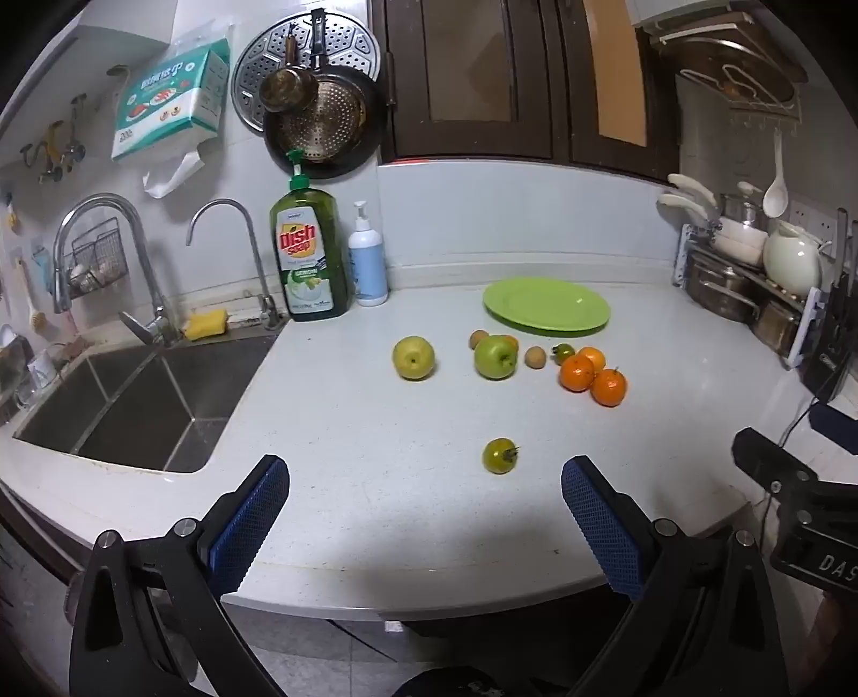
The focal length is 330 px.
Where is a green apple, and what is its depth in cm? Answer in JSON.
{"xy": [412, 354], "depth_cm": 37.0}
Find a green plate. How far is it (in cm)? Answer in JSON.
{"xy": [540, 303], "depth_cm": 55.5}
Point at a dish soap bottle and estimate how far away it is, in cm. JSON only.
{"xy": [308, 255], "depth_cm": 48.9}
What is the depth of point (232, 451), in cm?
30.1
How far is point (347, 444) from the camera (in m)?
0.309
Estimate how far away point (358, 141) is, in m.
0.467
